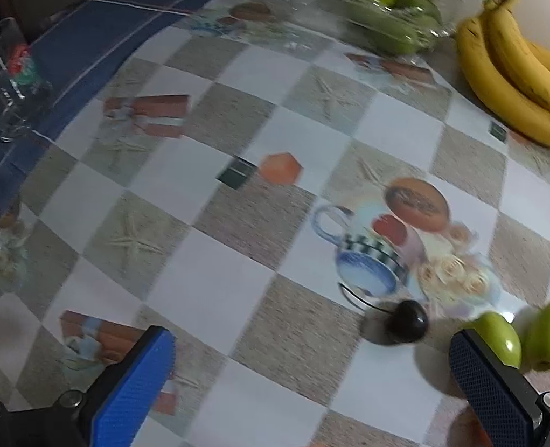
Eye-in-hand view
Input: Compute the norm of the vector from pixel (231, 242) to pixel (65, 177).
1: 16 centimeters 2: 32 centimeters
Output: 1
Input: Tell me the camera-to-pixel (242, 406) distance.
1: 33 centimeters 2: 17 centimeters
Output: 2
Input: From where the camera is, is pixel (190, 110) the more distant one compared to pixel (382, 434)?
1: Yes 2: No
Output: 1
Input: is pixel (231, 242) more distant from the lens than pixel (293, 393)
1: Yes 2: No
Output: 1
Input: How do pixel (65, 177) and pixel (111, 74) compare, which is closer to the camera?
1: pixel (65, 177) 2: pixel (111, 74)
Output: 1
